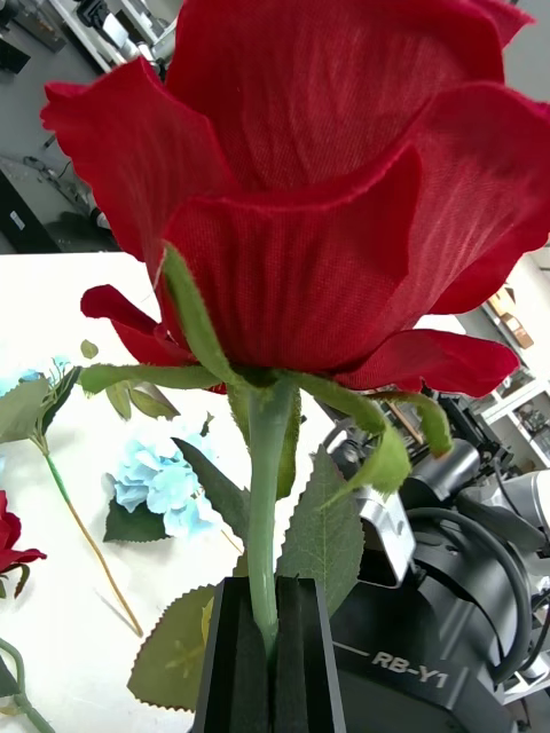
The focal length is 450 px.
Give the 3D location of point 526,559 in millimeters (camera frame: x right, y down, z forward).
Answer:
(154, 117, 270)

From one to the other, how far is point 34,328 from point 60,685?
37.7cm

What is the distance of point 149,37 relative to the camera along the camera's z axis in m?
5.09

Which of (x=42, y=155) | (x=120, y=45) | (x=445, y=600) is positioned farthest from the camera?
(x=42, y=155)

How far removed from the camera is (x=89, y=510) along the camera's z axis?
436mm

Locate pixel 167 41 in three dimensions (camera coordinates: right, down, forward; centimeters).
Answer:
(-46.0, -143.4, 195.6)

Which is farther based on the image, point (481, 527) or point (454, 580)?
point (481, 527)

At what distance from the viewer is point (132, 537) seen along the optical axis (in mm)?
439

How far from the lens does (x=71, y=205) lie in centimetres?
221.0

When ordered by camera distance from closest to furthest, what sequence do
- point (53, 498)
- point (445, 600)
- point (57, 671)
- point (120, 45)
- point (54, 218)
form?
point (445, 600) < point (57, 671) < point (53, 498) < point (120, 45) < point (54, 218)

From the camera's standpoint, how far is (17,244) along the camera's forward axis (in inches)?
75.02

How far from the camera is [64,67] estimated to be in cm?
441.5

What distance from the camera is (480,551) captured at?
237mm

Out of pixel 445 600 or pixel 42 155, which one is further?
pixel 42 155

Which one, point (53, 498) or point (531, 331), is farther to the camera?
point (531, 331)

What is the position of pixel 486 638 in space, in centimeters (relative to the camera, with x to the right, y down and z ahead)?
(10.2, 13.0, 21.1)

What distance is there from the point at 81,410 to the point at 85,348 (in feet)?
0.36

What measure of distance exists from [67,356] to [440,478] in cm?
44.7

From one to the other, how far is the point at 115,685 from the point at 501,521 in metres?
0.32

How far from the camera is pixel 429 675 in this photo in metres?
0.18

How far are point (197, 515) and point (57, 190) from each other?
2.24m

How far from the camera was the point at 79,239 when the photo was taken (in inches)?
80.96

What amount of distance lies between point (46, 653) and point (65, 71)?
5.39m
